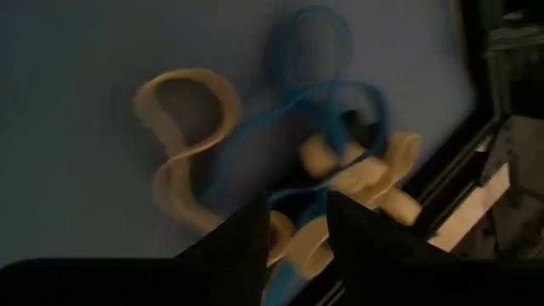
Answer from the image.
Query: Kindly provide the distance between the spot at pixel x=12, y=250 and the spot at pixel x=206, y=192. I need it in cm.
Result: roughly 10.1 centimeters
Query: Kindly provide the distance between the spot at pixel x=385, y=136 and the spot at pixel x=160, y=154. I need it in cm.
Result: roughly 15.5 centimeters
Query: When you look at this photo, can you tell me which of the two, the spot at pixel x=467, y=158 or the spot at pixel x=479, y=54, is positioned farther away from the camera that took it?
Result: the spot at pixel x=467, y=158
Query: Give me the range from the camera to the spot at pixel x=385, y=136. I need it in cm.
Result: roughly 20.4 centimeters
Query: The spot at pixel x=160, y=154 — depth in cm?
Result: roughly 15.8 centimeters
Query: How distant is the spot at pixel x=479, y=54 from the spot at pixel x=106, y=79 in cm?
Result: roughly 28.0 centimeters
